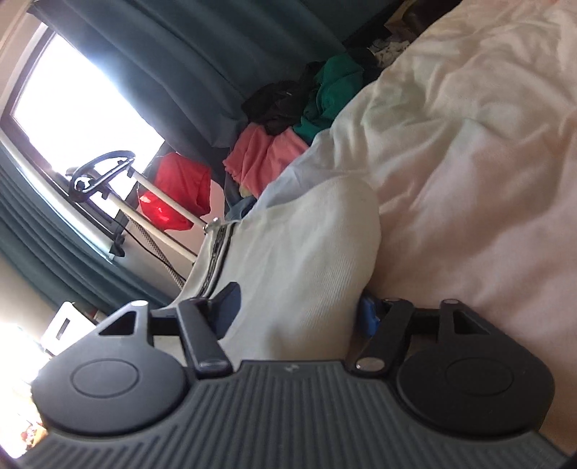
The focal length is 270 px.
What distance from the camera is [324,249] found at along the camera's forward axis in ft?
0.425

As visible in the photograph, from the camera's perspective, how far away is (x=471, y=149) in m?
0.146

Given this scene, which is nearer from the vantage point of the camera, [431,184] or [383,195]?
[431,184]

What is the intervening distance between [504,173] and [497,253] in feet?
0.176

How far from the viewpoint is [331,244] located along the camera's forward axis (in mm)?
129

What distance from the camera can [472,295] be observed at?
0.323ft

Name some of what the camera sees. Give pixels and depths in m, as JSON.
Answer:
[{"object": "pale pink sheet", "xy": [487, 180], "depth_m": 0.126}]

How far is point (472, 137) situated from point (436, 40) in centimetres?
23.0

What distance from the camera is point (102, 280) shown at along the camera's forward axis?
1300 mm

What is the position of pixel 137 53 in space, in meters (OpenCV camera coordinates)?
(-0.754, -0.824, 0.931)

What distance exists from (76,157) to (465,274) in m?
1.816

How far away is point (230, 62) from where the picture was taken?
1.082 metres

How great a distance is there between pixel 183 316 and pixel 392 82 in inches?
12.83

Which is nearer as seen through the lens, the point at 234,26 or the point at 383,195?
the point at 383,195

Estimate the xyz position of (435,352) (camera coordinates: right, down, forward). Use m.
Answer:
(0.036, 0.033, 0.057)

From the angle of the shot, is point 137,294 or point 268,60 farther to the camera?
point 137,294

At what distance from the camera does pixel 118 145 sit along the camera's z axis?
4.021 ft

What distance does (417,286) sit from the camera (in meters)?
0.124
